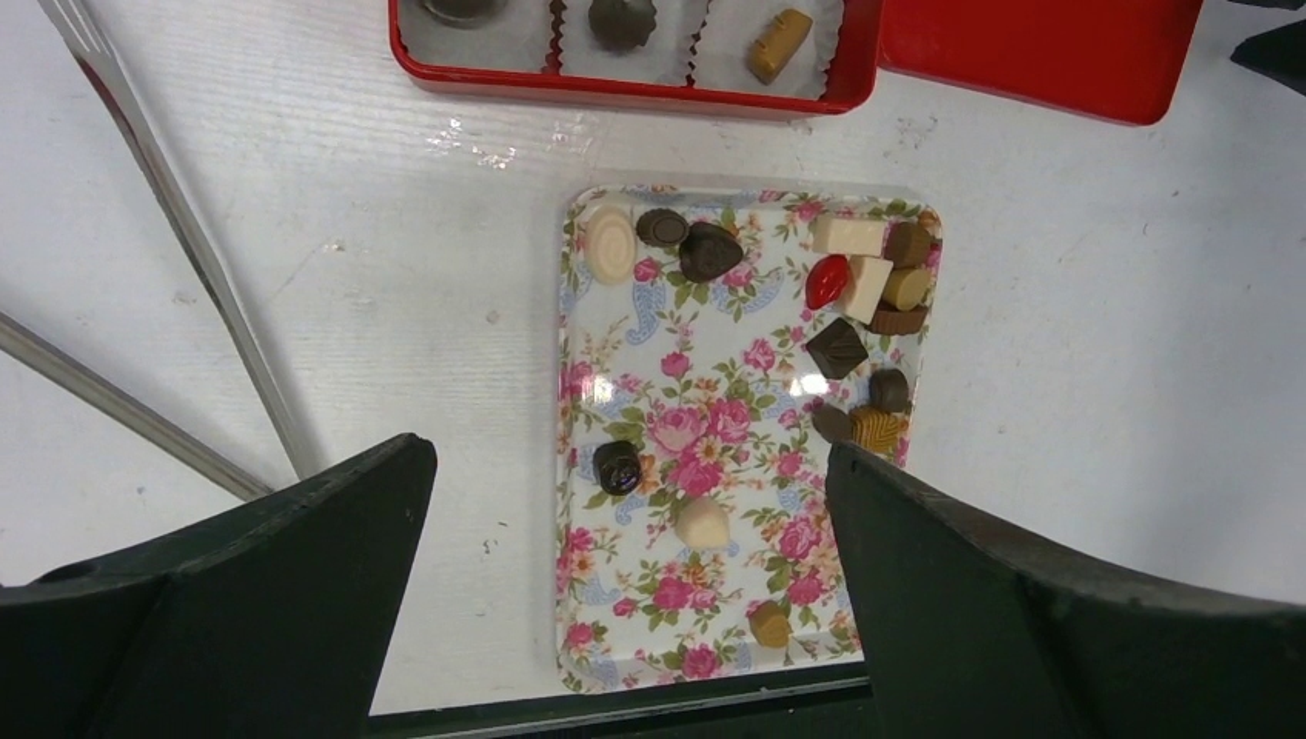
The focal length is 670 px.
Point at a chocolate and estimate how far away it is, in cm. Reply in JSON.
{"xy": [837, 350], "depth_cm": 37.1}
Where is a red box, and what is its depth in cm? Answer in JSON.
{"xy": [545, 85], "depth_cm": 26.0}
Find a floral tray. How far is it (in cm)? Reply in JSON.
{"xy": [692, 381], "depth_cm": 37.1}
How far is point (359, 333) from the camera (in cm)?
32.3
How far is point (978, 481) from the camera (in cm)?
45.1
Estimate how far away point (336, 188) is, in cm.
30.2
